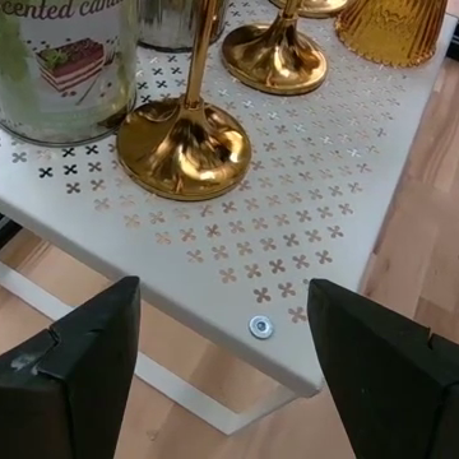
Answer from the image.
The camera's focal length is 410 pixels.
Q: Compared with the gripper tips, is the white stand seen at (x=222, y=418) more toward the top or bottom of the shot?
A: Bottom.
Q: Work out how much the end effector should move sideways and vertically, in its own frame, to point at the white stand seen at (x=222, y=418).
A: Right 12 millimetres, down 165 millimetres.
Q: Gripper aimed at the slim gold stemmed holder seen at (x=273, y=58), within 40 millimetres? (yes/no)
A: No.
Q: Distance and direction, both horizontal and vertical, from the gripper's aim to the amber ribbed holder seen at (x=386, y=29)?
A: Right 115 millimetres, up 89 millimetres.
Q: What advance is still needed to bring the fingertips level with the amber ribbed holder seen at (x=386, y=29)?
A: Roughly 196 millimetres.
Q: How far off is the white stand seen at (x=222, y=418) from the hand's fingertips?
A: Roughly 211 millimetres.
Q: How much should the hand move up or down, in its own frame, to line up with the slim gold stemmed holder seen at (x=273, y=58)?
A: Up 70 millimetres.
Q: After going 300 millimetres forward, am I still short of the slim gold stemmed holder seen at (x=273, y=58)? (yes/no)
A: No.
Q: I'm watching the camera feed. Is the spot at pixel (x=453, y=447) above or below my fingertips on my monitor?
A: Below.
